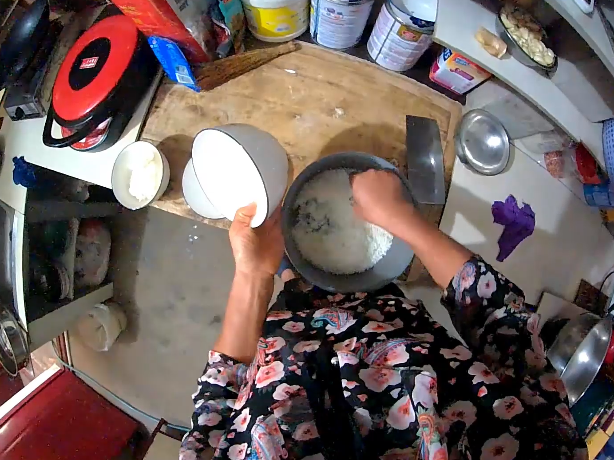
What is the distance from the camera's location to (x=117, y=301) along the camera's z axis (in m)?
1.21

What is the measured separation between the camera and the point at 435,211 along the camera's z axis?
0.56m

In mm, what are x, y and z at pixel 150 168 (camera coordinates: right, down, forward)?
(-332, -135, 499)

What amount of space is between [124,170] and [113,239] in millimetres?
1003

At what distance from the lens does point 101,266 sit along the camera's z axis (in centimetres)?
117.7

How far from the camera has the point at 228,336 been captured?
32.8 cm

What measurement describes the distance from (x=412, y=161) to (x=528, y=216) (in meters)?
0.36

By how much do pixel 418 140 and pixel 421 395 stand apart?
0.54 meters

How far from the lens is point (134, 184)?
1.640 feet

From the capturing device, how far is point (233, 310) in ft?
1.10

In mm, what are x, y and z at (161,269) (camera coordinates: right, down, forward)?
(-737, 194, 1224)

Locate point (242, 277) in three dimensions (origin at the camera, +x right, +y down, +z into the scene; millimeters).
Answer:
(-84, 60, 340)

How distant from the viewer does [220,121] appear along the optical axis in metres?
0.54

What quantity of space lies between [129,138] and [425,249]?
26.02 inches

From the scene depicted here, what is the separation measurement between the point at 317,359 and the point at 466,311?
196 millimetres

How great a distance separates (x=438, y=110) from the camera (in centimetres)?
54.4

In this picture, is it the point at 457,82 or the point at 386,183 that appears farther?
the point at 457,82

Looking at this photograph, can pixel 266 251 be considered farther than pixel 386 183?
No

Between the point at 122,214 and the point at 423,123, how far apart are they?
1415 millimetres

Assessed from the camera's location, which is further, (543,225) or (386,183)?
(543,225)

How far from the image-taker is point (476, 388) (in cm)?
16.0

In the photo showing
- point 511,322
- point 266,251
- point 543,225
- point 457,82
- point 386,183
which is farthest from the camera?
point 543,225

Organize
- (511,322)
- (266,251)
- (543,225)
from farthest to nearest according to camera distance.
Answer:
(543,225) > (266,251) > (511,322)
